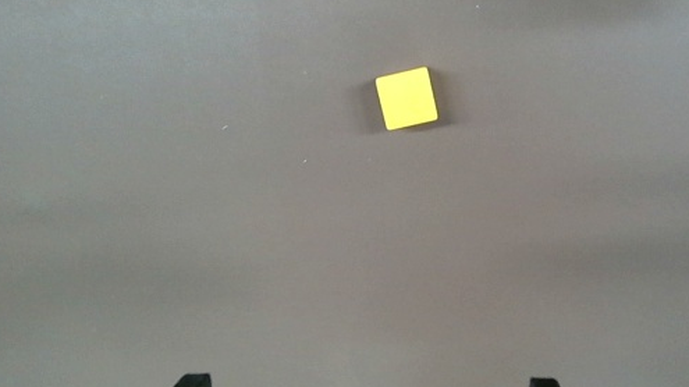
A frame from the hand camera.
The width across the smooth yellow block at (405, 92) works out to 1.9 in.
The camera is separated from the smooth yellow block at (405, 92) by 19.5 in.
